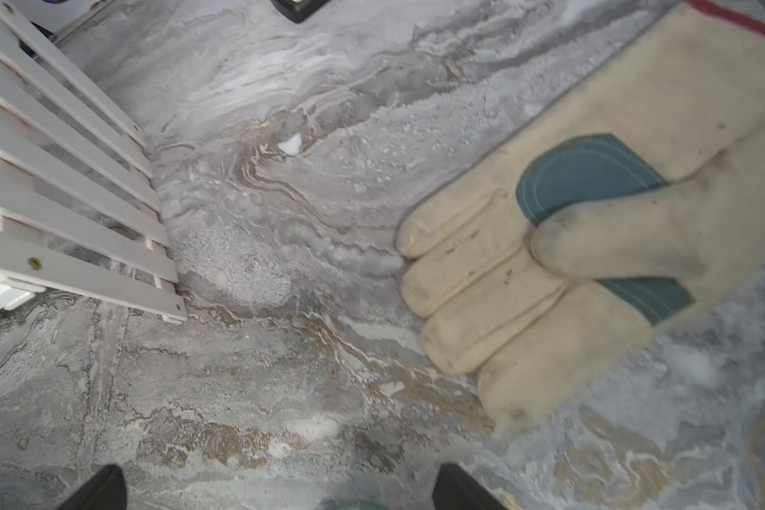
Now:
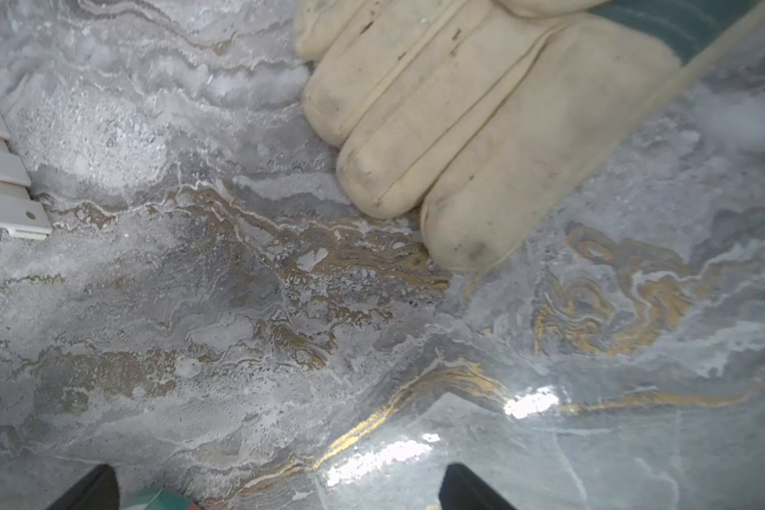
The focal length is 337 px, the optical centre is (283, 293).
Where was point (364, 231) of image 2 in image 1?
[433, 377]
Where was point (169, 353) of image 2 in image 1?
[265, 434]
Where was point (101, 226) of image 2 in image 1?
[228, 325]
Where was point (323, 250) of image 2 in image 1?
[401, 383]
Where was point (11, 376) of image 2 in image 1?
[121, 424]
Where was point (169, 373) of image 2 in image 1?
[262, 451]
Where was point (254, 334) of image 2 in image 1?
[339, 434]
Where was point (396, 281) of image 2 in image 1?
[454, 418]
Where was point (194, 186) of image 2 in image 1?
[307, 314]
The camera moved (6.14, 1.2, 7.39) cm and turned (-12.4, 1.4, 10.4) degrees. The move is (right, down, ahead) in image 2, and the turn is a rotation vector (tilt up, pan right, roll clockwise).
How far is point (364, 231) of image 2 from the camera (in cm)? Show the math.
Match in image 1: (433, 377)
Lens distortion: small
Without the rotation = (433, 377) rotated by (12.4, -1.4, -10.4) degrees = (426, 276)
Shift in x = 426 - 364 = 62 px
Pixels from centre = 426 - 283 = 143 px
Depth = (focal length · move right - pixels from centre · move ahead) / shift = (337 · 6.14 - 143 · 7.39) / 62 = (2069.18 - 1056.77) / 62 = 1012.41 / 62 = 16.3 cm
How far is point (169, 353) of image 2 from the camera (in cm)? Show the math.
Match in image 1: (265, 434)
Lens distortion: small, but non-square pixels can throw off triangulation
Depth by eye ≈ 20.1 cm
